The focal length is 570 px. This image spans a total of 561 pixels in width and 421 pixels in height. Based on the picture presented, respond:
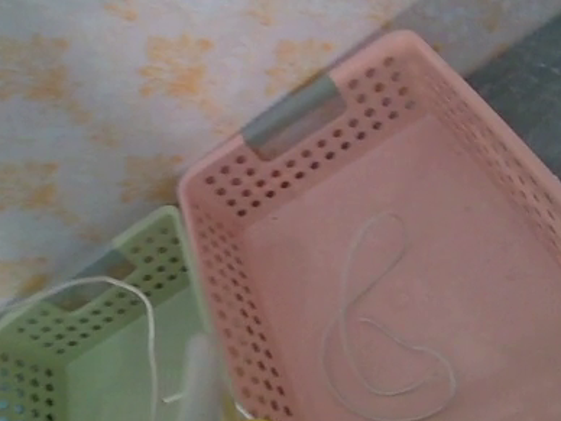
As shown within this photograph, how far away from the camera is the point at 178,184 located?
1.506 ft

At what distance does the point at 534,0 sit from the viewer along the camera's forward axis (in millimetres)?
459

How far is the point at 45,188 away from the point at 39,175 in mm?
13

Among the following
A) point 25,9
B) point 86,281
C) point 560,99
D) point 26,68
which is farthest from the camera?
point 86,281

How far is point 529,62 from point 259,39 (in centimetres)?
21.5

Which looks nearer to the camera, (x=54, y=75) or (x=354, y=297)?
(x=54, y=75)

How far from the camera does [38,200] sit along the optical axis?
42.4cm

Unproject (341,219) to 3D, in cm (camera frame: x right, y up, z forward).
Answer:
(4.8, -0.7, 45.2)

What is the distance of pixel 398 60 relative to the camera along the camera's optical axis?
0.425 m

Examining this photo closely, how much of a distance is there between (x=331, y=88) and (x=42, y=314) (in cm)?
30.3

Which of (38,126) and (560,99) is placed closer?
(38,126)

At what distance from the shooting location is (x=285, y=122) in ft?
1.439

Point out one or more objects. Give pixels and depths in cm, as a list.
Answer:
- green basket [26, 385]: 46.3 cm

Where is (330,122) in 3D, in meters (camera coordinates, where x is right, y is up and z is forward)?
(0.038, 0.069, 0.449)

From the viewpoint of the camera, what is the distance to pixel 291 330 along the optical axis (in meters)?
0.419

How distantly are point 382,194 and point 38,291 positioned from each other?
305 mm

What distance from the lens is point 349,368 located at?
1.255ft

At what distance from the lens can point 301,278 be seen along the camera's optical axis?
17.31 inches
